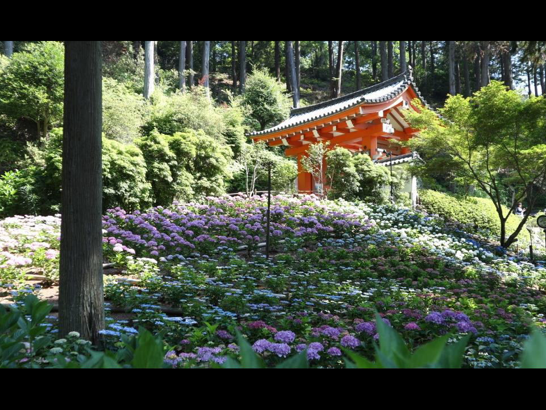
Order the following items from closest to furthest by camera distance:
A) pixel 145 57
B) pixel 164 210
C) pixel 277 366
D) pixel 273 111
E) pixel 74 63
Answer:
pixel 277 366 < pixel 74 63 < pixel 164 210 < pixel 145 57 < pixel 273 111

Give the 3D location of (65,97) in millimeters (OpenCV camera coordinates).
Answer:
(-1409, -730, 2758)

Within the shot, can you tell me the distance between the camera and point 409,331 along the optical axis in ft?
11.3

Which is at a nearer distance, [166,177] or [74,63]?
[74,63]

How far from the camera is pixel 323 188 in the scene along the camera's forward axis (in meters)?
12.1

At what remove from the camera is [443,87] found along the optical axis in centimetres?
3028

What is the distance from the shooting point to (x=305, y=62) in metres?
36.2

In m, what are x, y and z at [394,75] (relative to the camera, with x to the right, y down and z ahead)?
(9.27, -9.88, 31.12)

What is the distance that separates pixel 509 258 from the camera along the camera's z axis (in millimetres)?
8585

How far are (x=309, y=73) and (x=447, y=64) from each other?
10968 mm

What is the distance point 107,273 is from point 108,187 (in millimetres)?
3181

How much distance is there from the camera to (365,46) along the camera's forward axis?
1345 inches

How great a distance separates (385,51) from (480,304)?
90.8 feet

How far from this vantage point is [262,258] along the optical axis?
6.25m

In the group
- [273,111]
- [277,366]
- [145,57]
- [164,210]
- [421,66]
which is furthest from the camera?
[421,66]

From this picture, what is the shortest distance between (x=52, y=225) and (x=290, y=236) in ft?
13.8

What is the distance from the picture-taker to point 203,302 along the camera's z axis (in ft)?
12.7

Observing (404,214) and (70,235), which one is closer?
(70,235)

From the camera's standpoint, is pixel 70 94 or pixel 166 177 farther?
pixel 166 177

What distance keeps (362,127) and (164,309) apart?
11136 millimetres

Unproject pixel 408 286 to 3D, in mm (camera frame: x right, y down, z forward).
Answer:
(1857, 1123, 5604)

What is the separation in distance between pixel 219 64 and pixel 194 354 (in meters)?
34.5

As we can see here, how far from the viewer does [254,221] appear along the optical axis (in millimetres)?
8304
